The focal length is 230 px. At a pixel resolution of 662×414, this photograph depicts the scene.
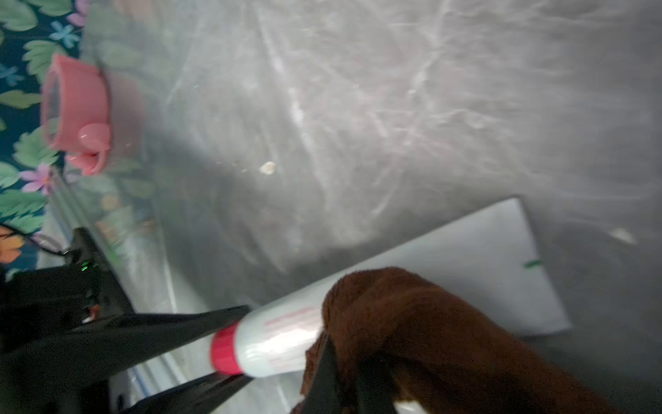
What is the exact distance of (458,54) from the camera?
0.10m

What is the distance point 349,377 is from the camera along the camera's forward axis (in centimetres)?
6.8

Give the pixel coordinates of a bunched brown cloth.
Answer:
[412, 323]

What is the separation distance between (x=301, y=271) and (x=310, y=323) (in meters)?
0.04

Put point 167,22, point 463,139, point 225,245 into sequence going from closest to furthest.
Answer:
point 463,139 < point 225,245 < point 167,22

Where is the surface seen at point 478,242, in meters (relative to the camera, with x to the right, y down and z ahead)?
(0.060, 0.016, 0.099)

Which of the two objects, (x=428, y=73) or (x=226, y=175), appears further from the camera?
(x=226, y=175)

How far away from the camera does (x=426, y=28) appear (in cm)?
11.1

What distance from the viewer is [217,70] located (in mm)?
192

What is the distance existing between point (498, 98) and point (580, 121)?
0.03 m

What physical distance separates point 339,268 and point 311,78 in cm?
11.0

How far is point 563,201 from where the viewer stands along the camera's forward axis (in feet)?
0.28

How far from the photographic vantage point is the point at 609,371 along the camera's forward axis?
81 millimetres

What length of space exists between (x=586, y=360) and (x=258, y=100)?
0.687ft

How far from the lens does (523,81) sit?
93mm

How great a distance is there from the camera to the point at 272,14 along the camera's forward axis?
0.16m

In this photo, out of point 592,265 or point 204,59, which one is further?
point 204,59

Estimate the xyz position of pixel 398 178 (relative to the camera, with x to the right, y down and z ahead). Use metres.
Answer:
(0.030, -0.011, 0.117)
